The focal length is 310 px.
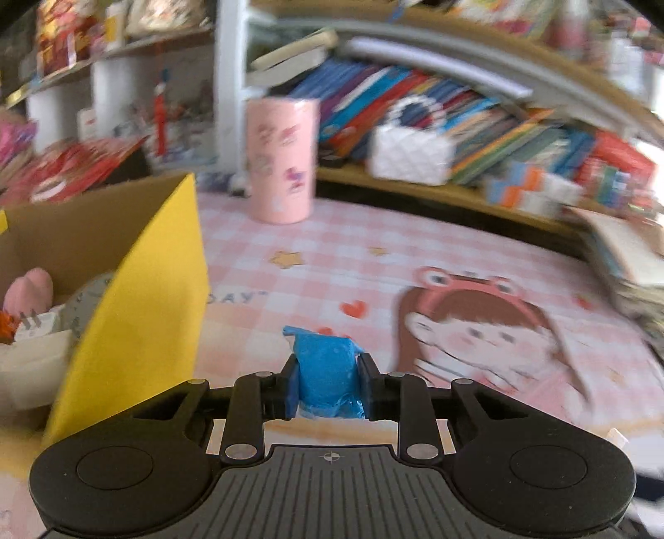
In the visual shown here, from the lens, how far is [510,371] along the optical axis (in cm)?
23.8

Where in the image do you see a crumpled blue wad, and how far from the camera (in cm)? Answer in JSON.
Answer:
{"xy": [327, 369], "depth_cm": 12.9}

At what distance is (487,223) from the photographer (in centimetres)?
48.1

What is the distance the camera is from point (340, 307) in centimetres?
28.8

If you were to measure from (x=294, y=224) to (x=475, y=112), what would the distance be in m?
0.365

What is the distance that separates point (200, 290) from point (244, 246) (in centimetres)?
11.9

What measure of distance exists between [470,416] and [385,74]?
0.527 metres

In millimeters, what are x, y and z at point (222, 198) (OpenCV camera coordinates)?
(-176, -140, 457)

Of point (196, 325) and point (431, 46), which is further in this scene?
point (431, 46)

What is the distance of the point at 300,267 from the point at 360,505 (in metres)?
0.295

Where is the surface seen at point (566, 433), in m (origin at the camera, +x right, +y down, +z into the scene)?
(0.058, 0.037, 0.054)

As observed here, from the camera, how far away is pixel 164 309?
160 millimetres

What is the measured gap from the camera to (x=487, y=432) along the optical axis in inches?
2.45

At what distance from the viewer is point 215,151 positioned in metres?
0.615

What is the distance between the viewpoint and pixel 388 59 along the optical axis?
0.395m

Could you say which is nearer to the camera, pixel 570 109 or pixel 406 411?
pixel 406 411

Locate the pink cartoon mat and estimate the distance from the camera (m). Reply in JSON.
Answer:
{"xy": [373, 273], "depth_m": 0.334}

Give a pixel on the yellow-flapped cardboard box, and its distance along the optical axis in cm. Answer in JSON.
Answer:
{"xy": [137, 315], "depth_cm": 12.1}

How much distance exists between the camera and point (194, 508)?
0.041 metres

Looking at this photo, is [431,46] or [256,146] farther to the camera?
[431,46]

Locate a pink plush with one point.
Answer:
(29, 290)
